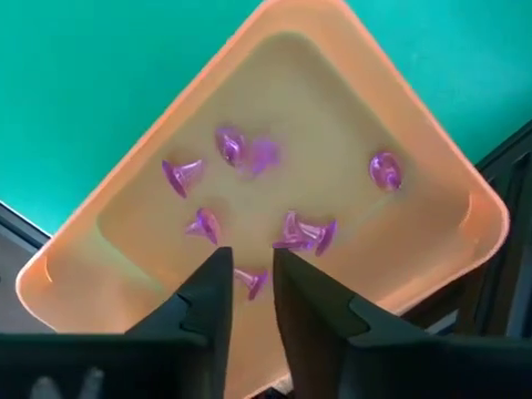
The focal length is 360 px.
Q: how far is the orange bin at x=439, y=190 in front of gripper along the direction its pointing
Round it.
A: Estimated 7 centimeters.
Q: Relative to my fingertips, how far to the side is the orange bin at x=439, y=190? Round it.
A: 10 centimeters right, more or less.
